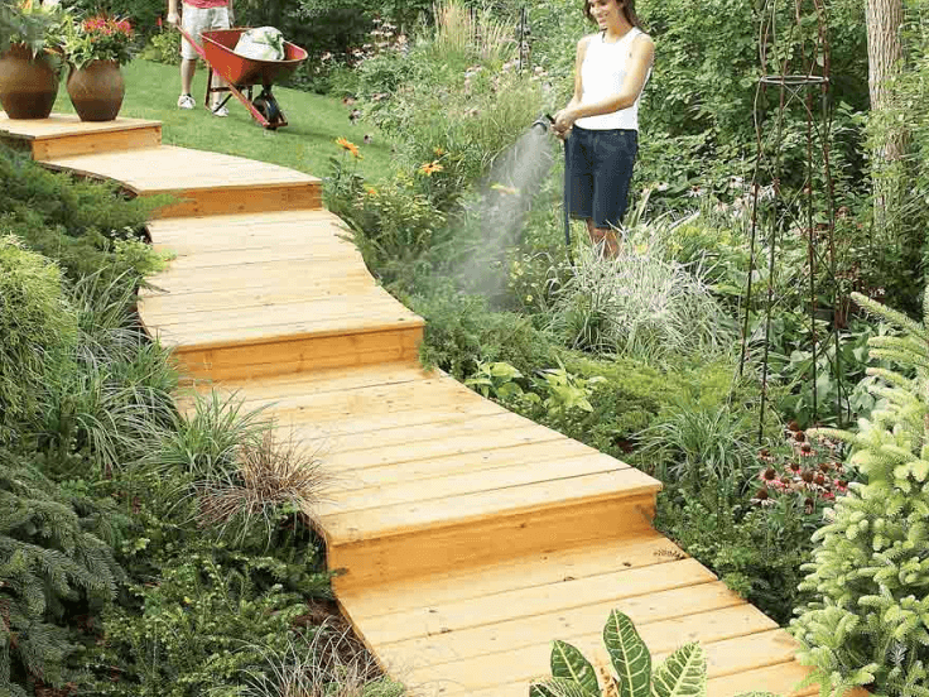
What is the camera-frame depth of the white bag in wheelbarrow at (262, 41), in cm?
897.7
